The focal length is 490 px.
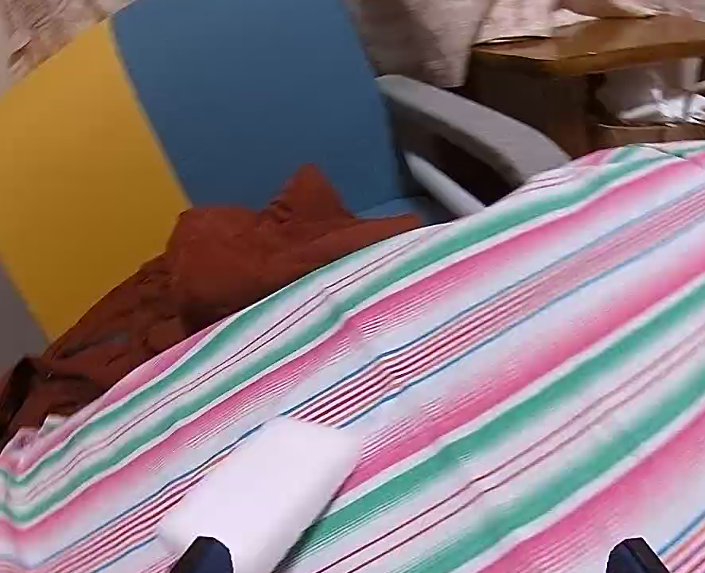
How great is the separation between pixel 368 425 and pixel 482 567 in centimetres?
10.3

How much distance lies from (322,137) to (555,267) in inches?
23.70

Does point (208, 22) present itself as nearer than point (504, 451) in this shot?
No

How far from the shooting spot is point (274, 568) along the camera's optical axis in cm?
21.0

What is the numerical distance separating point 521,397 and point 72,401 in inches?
22.54

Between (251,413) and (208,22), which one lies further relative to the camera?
(208,22)

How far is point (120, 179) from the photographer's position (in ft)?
2.541

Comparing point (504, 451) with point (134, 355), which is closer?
point (504, 451)

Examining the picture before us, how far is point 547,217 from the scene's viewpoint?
346 mm

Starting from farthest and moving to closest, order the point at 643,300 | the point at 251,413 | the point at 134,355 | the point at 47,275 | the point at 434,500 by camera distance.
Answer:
the point at 47,275 → the point at 134,355 → the point at 251,413 → the point at 643,300 → the point at 434,500

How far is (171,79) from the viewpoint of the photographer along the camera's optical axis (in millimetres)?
742

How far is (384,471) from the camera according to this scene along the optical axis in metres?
0.233

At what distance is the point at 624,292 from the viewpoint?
269 millimetres

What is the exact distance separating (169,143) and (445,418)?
2.349 ft

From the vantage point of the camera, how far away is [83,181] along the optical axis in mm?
761

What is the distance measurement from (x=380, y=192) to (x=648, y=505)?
0.755 meters

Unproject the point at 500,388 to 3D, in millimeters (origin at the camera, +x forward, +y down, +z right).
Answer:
(247, 53, 78)

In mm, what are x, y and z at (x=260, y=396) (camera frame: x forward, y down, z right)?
(305, 68, -60)

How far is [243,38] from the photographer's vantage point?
74.6 cm

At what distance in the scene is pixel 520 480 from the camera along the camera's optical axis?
0.665 ft

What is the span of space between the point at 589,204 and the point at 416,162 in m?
0.575

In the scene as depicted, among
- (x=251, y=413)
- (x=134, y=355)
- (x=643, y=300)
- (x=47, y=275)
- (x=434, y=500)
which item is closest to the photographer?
(x=434, y=500)

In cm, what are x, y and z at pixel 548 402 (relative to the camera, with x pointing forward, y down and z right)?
(23.0, 5.7, 10.0)
